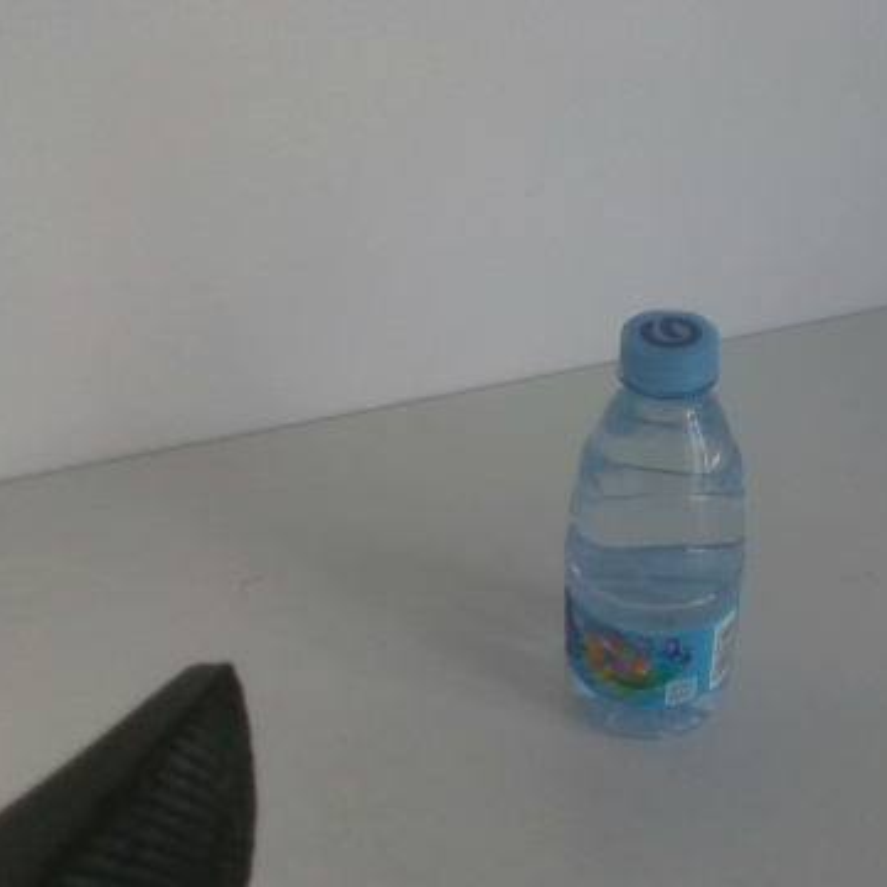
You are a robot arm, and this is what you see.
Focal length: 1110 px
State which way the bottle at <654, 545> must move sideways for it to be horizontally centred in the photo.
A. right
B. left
B. left
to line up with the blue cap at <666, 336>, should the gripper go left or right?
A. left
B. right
B. right
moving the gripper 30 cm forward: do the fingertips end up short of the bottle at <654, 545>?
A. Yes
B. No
B. No
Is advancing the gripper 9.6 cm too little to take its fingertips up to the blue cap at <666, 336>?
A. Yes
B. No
A. Yes
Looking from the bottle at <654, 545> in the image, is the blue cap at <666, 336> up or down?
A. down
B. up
B. up
